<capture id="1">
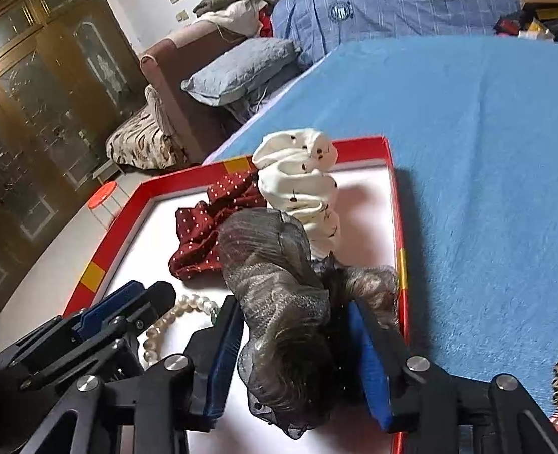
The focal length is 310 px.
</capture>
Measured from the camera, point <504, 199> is 0.18 meters away.
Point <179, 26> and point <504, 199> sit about 3.21 meters from each other.
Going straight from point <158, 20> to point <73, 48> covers 1.07 meters.
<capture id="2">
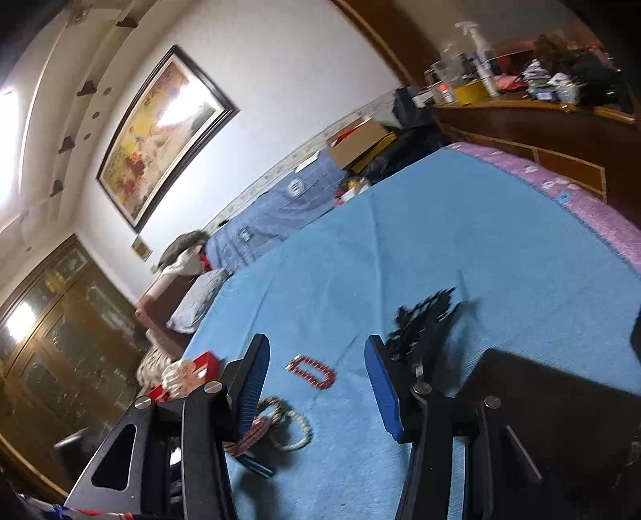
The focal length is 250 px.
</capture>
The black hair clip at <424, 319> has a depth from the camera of 0.20 meters.
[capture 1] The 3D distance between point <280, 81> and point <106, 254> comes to 1.59 meters.
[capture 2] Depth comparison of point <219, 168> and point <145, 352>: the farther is point <145, 352>.
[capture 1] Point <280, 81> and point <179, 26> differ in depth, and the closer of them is point <280, 81>.
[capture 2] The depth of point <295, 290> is 0.47 meters.
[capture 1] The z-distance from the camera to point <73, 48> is 2.44 meters.
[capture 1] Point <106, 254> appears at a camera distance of 0.27 meters.
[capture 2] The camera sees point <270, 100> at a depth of 1.50 meters.
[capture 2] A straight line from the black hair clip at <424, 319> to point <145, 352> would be 4.06 meters long.
